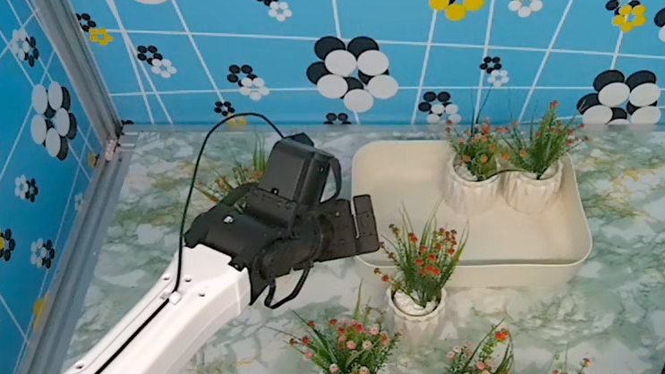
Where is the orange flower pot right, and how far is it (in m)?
(556, 133), 1.019 m
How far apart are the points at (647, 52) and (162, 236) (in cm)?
87.8
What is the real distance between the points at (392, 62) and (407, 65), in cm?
3.1
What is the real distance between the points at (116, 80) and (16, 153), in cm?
26.1
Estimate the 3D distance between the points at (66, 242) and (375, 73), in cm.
60.9
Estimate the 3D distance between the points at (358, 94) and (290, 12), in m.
0.203
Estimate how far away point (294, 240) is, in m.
0.612
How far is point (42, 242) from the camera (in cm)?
105.4
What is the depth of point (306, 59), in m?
1.162
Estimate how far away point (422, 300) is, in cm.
92.2
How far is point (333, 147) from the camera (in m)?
1.212
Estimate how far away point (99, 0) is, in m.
1.053
